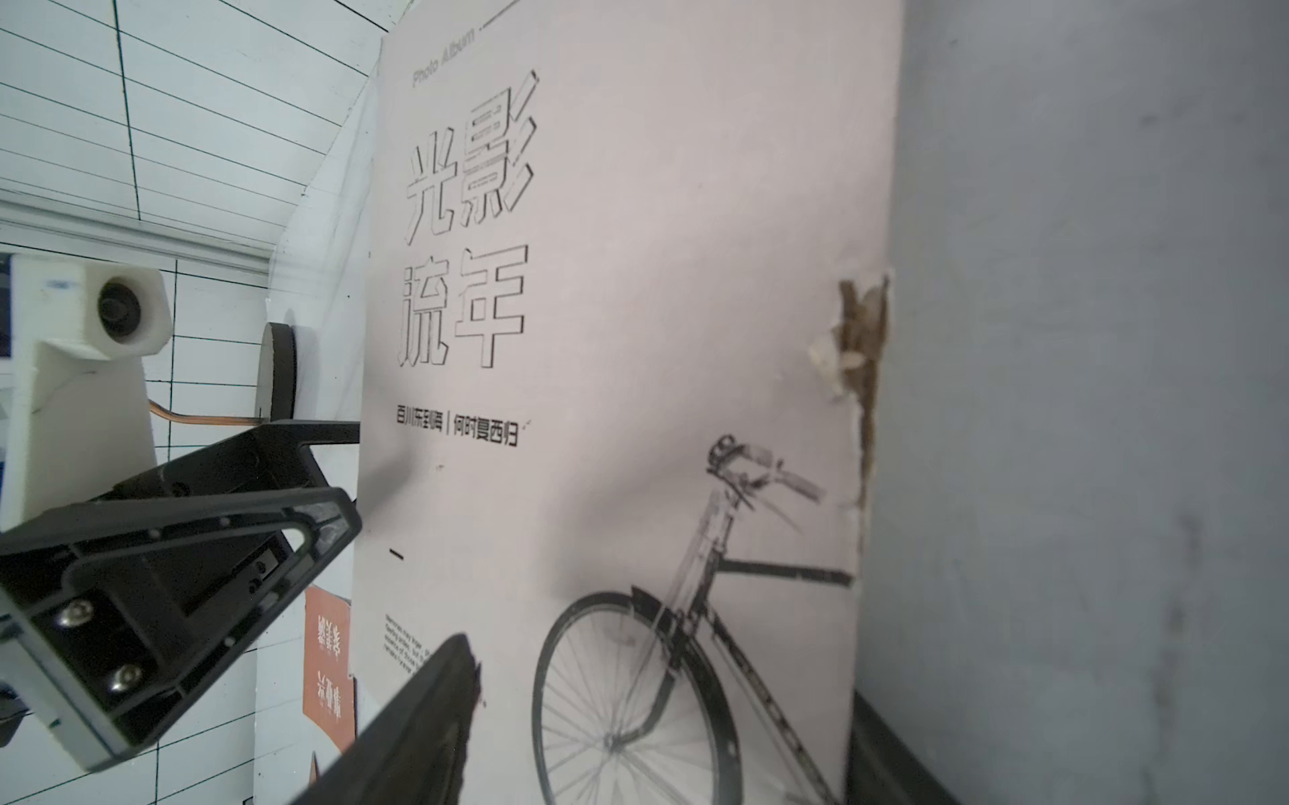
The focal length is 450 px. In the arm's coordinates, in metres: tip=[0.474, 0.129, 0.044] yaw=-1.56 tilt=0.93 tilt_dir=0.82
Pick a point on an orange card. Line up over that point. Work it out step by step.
Orange card: at (328, 683)
Spot straight below the gripper: (629, 659)
Gap right in the image ≈ -0.377 m
Gap up in the image ≈ -0.132 m
Image right, in the arm's axes = (cos(yaw), sin(yaw)) = (cos(-1.56), sin(-1.56)) = (0.011, -1.000)
Image up, in the arm's axes = (-sin(yaw), cos(yaw)) = (1.000, 0.011)
Move = gap right * image right + gap up * image up = -0.377 * (0.011, -1.000) + (-0.132) * (1.000, 0.011) = (-0.136, 0.376) m
Target = tip + move = (0.474, 0.129) + (-0.136, 0.376) = (0.338, 0.505) m
Length of the move = sqrt((-0.136)^2 + 0.376^2) = 0.400 m
Already lined up (within 0.02 m)? 0.400 >= 0.02, so no
